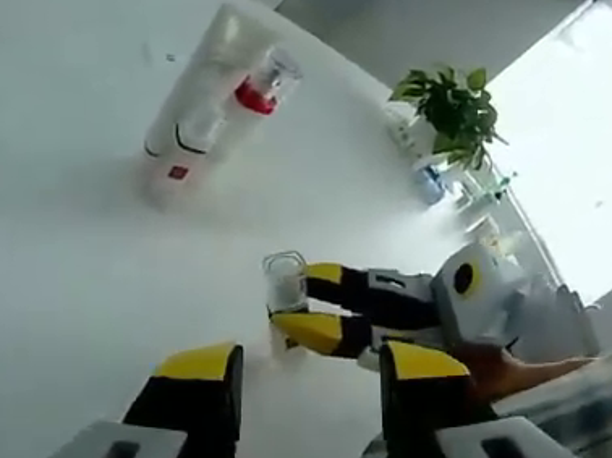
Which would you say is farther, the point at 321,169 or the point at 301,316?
the point at 321,169

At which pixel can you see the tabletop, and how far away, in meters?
(17, 169), 0.204 meters

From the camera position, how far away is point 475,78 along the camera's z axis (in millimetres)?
929

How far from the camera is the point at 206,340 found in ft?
0.87

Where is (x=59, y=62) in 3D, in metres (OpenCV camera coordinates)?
(-0.284, -0.179, 0.278)

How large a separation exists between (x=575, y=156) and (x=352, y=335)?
2.36 m

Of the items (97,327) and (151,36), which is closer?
(97,327)

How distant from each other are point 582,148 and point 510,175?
1.15 m

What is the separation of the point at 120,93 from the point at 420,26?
2676mm

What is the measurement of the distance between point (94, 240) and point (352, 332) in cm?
20.7

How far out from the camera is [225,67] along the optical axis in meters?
0.23

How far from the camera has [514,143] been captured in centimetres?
199.4

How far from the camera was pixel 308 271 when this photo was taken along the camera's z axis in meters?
0.26

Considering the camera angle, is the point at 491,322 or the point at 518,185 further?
the point at 518,185

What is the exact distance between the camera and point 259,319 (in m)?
0.32

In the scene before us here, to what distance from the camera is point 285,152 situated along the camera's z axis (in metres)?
0.52

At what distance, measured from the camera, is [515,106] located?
1963mm

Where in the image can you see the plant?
[454,112]

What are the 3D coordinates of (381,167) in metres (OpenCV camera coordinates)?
(0.181, -0.145, 0.798)
